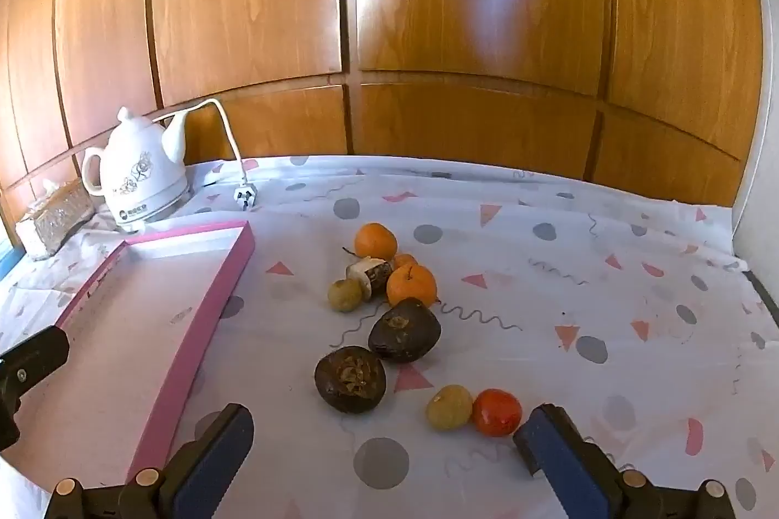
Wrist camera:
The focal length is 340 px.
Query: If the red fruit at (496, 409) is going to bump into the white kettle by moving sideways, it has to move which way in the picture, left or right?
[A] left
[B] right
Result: A
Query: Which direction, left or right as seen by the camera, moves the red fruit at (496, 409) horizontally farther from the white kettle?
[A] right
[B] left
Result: A
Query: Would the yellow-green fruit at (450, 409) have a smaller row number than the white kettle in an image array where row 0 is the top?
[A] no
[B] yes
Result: A
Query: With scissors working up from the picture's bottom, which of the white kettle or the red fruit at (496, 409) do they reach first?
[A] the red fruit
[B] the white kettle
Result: A
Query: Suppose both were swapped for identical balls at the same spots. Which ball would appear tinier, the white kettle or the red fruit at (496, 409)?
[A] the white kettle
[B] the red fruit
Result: A
